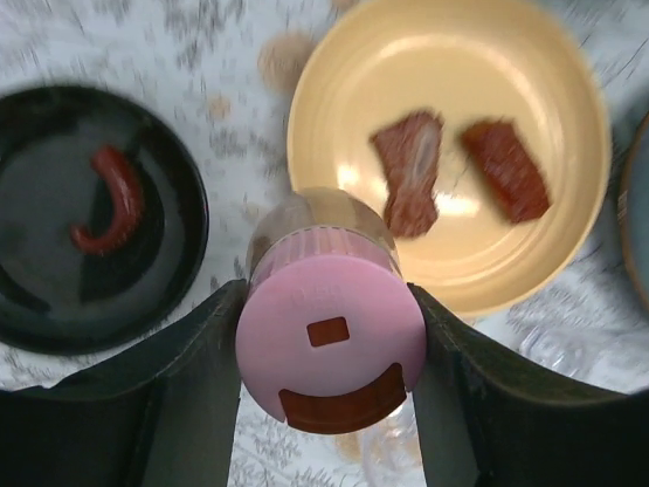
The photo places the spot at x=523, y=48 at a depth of 28.4cm.
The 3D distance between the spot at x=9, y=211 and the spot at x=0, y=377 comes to 9.8cm.
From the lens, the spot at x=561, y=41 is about 27.4cm away.
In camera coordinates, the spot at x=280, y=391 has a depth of 12.0cm.
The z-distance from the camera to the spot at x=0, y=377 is 26.8cm.
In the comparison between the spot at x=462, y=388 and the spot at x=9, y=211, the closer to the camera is the spot at x=462, y=388.
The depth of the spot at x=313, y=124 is 26.8cm.
